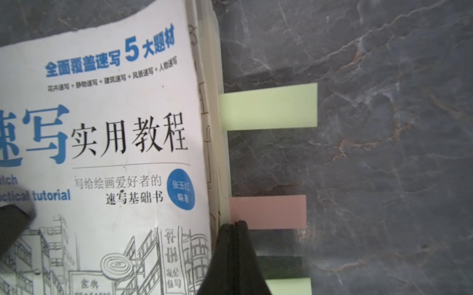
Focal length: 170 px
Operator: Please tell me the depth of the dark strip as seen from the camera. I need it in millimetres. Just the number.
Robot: 108
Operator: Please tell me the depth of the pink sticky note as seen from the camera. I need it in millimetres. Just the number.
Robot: 100
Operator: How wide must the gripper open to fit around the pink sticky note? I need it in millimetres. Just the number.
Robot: 20
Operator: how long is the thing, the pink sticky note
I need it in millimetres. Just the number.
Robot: 46
